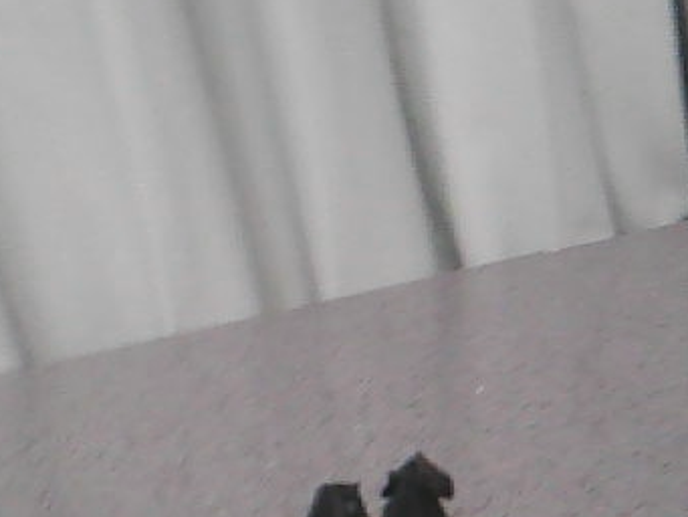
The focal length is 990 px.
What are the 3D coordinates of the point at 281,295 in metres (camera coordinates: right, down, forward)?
(-0.044, 0.026, 0.704)

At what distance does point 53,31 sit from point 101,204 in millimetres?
110

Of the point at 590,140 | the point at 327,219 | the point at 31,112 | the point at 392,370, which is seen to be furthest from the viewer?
the point at 590,140

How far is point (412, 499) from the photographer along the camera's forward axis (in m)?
0.106

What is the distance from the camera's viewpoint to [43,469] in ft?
1.639

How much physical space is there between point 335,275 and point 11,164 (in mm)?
223

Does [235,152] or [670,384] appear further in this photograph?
[235,152]

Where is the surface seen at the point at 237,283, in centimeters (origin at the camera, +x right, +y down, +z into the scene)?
(-7.2, 1.7, 66.9)

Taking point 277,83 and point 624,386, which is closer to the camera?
point 624,386

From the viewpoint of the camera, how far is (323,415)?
0.519 metres

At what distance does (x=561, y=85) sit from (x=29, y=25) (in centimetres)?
36.0

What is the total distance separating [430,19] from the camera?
685 mm

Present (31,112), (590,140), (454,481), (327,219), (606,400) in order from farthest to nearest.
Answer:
(590,140)
(327,219)
(31,112)
(606,400)
(454,481)

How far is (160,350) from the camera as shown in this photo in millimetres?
631

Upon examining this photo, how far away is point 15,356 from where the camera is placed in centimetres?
64.2

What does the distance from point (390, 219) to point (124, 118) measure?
0.646ft

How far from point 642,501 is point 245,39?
0.396 meters

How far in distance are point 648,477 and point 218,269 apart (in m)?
0.333

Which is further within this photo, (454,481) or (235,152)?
(235,152)

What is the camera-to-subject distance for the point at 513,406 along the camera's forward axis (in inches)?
19.74

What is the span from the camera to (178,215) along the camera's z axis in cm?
64.1

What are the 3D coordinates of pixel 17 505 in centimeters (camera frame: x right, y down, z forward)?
(-15.2, 11.5, 46.8)

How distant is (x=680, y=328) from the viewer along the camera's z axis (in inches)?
22.41
